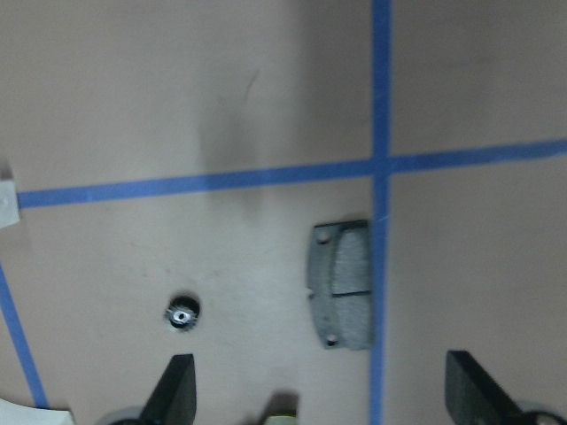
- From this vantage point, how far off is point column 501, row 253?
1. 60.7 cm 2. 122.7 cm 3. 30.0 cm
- 3
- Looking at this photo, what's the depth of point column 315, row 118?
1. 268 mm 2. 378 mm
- 1
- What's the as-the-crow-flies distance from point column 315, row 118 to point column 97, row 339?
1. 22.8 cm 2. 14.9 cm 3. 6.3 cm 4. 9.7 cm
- 1
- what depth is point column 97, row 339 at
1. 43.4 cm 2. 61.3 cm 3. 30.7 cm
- 3
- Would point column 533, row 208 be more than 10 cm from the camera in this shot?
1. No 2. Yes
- 2
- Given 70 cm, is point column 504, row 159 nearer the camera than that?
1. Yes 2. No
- 1
